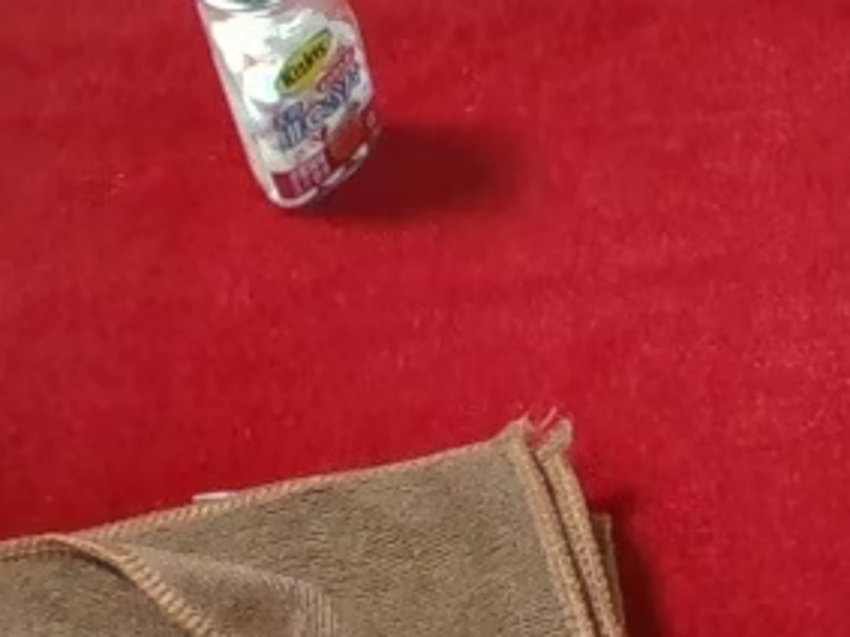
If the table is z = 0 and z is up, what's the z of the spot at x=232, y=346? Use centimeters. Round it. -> Its height is 0 cm.
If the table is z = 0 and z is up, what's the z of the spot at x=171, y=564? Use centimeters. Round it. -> Its height is 3 cm.
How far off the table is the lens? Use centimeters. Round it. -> It's 38 cm up.
